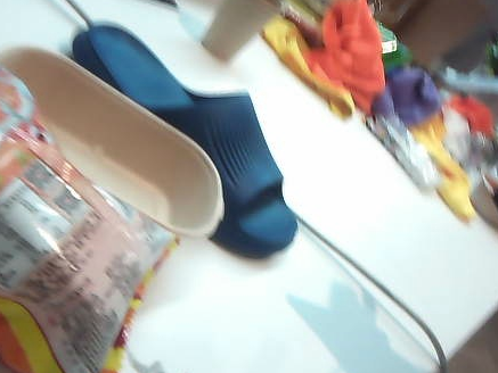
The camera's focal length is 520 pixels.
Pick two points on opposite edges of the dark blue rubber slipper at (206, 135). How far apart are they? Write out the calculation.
True size: about 26.2 cm
Edges: (126, 31), (289, 243)
Size in the image = sqrt((289 - 126)^2 + (243 - 31)^2) = 267 px
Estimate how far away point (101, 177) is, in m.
0.400
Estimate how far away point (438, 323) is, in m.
0.596
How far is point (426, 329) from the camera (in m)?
0.556
